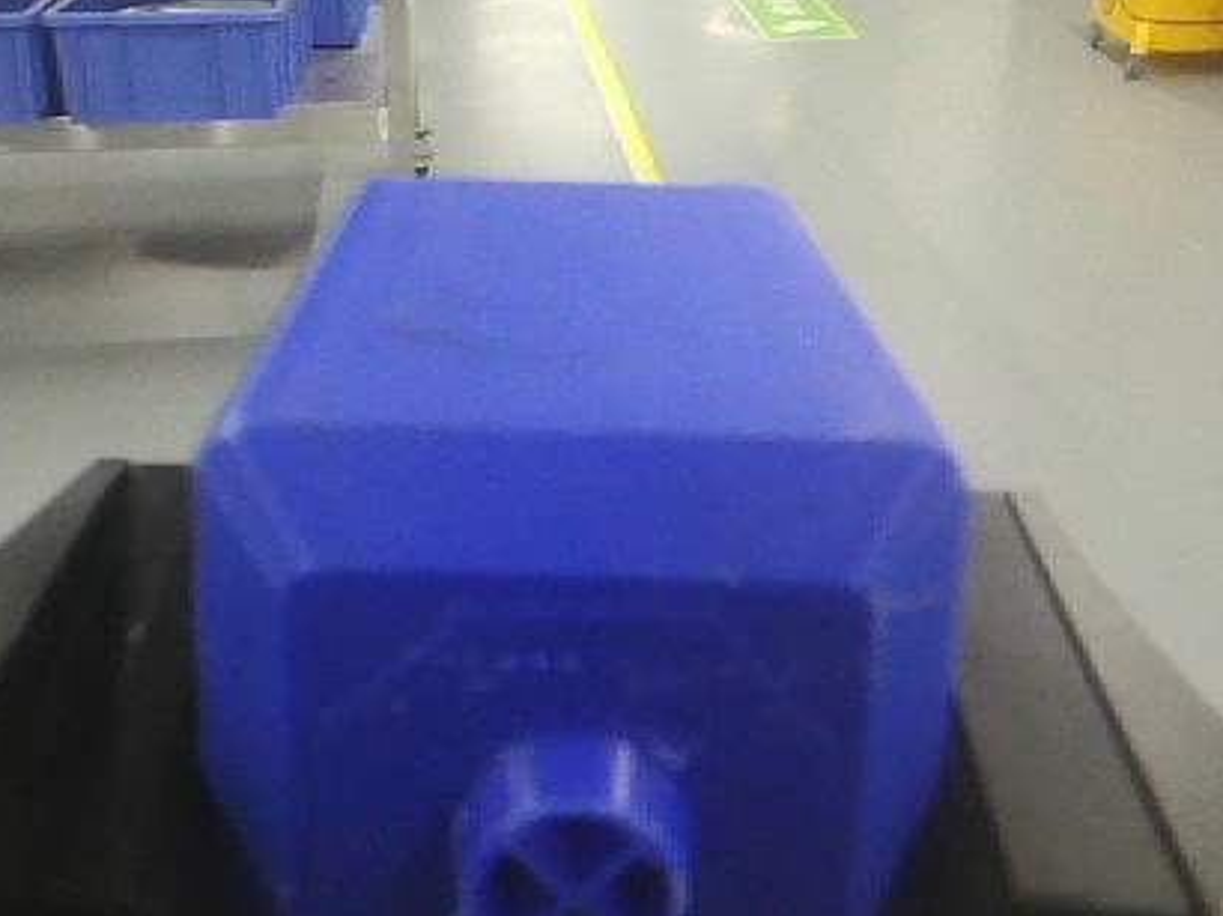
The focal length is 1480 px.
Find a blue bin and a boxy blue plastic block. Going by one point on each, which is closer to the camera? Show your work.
Blue bin: pixel (135, 64), depth ≈ 203.7 cm
Boxy blue plastic block: pixel (580, 511), depth ≈ 7.7 cm
Comparison: 7.7 < 203.7
Closer: boxy blue plastic block
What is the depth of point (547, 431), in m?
0.080
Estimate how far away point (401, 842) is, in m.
0.081
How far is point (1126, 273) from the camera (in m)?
2.710
